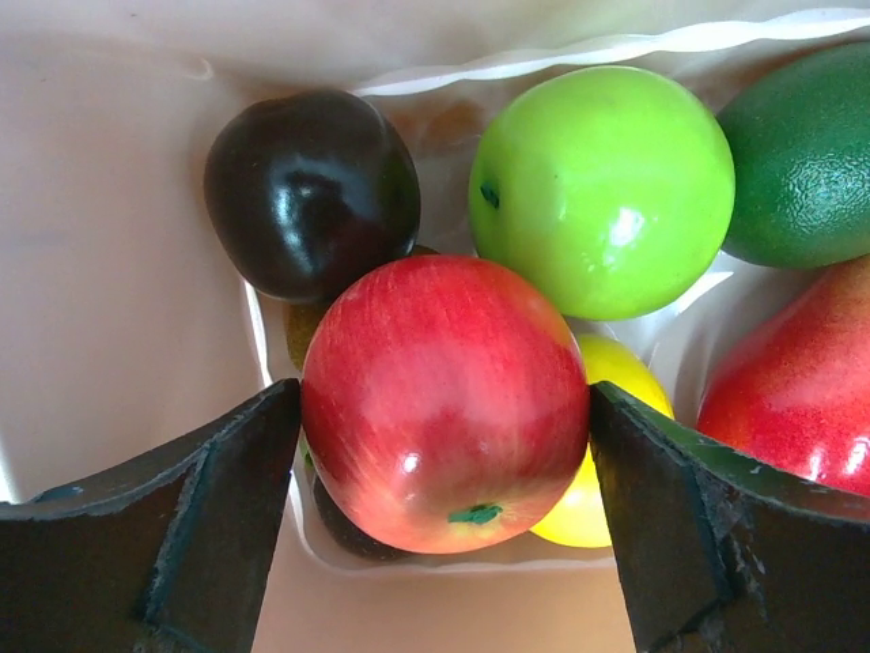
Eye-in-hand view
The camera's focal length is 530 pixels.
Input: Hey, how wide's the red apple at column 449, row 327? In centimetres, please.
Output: 7.1 cm.
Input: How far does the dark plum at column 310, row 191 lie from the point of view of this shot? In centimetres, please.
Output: 14.5 cm.
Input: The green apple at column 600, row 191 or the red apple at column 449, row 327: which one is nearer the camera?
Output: The red apple.
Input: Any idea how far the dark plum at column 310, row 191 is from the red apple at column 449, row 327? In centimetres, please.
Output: 5.9 cm.
